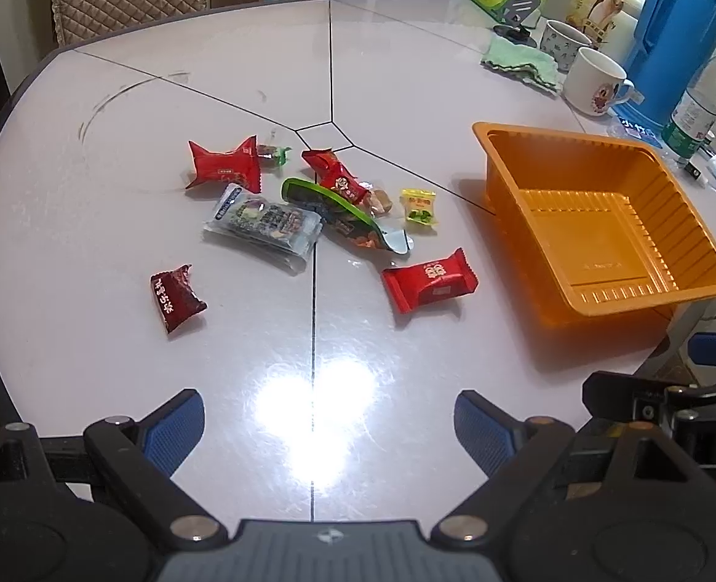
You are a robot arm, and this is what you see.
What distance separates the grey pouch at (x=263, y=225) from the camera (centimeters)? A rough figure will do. 34 centimeters.
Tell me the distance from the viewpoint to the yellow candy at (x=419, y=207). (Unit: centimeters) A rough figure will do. 40 centimeters.
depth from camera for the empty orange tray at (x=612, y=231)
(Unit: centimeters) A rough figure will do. 46 centimeters.
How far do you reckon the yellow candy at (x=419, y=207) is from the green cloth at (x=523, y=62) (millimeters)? 402 millimeters.
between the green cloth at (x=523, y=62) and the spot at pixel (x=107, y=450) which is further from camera The green cloth at (x=523, y=62).
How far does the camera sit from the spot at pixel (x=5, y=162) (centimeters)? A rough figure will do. 37 centimeters.
